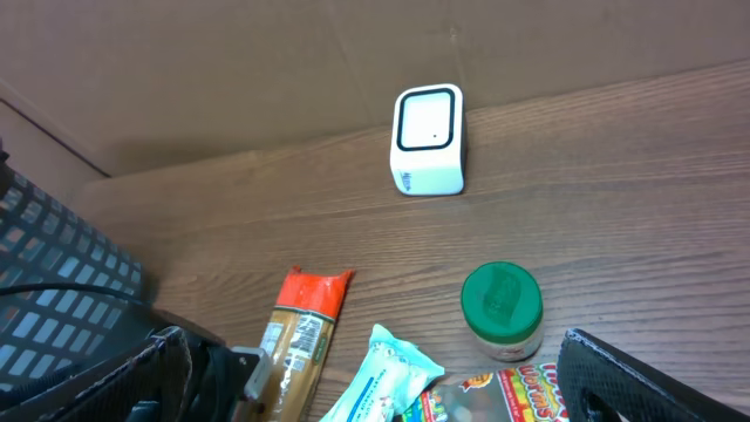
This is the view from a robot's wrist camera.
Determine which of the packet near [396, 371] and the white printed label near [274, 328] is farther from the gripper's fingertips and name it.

The white printed label

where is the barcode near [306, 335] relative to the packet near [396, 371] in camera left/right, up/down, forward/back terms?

Left: 9.5 centimetres, up: 0.9 centimetres, forward: 7.0 centimetres

